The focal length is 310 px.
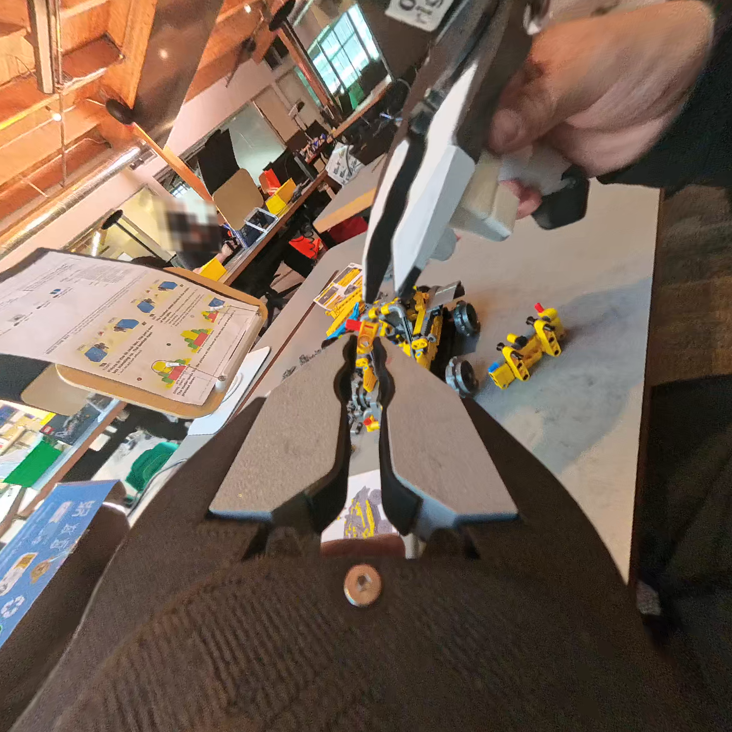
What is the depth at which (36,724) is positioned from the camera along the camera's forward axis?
1.58 inches

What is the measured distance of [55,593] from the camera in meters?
0.26

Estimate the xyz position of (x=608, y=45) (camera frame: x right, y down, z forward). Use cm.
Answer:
(10.8, -14.2, 13.8)

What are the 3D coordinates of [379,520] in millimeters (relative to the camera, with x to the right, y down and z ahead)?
(12, 133, 267)

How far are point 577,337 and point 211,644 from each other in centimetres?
30.3

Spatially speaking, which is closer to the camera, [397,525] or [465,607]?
[465,607]

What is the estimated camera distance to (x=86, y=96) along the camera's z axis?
16.329 ft

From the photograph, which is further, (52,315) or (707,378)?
(52,315)

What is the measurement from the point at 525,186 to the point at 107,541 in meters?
0.45

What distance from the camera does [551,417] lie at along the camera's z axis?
0.768ft

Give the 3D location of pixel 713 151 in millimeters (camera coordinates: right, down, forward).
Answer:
(190, -117, 169)

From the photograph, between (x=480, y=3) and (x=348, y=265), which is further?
(x=348, y=265)

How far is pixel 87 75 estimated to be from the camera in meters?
4.21

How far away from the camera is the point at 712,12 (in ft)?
0.46

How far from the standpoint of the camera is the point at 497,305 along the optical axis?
0.35 metres

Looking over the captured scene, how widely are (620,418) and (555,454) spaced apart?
0.154ft

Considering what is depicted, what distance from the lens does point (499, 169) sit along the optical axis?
0.16 m

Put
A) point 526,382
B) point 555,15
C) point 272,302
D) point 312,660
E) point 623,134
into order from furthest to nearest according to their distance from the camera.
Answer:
1. point 272,302
2. point 555,15
3. point 526,382
4. point 623,134
5. point 312,660

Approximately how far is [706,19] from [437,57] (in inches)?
4.66

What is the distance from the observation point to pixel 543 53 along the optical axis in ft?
0.47

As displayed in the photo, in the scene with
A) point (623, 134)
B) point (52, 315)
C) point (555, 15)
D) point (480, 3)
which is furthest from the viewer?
point (555, 15)

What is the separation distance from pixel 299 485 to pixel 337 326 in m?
0.49

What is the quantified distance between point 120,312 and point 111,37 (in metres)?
6.78
